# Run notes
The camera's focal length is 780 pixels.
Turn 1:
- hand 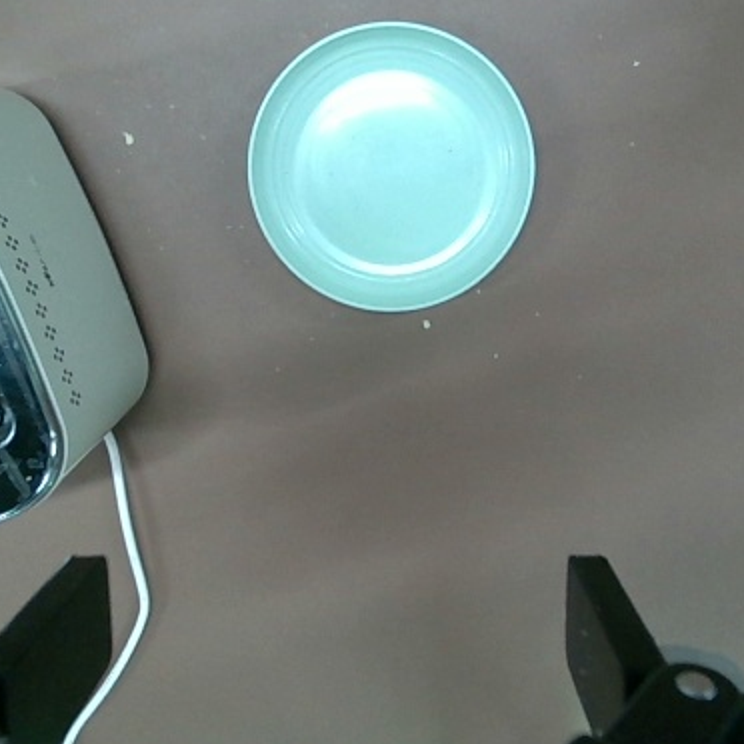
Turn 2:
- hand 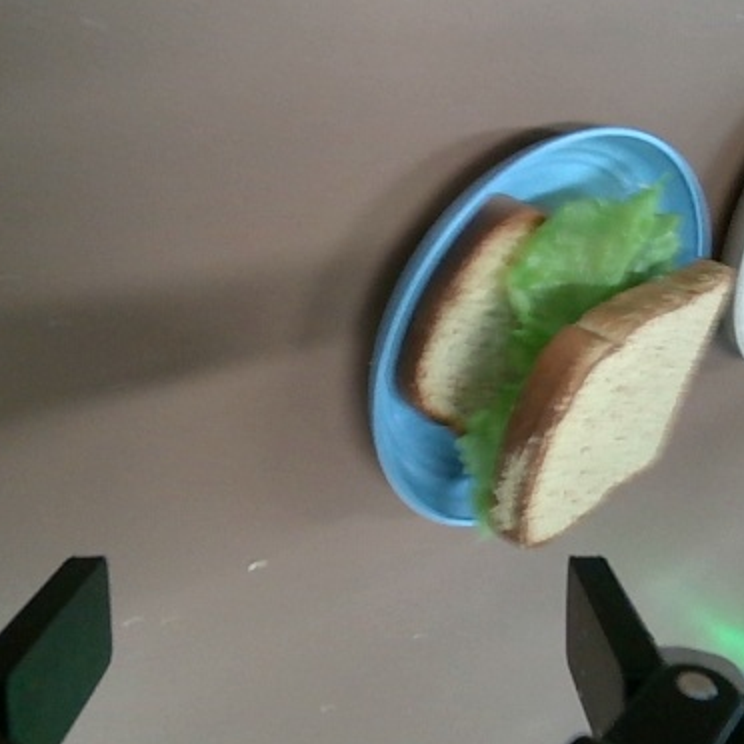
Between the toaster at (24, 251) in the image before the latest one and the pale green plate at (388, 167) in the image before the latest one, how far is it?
Roughly 245 mm.
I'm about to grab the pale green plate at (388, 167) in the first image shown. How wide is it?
Just about 200 mm.
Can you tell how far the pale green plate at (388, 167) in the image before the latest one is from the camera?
551 mm or so.
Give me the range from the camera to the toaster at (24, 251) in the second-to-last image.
Roughly 429 mm.
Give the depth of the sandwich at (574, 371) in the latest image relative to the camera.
Maybe 280 mm.
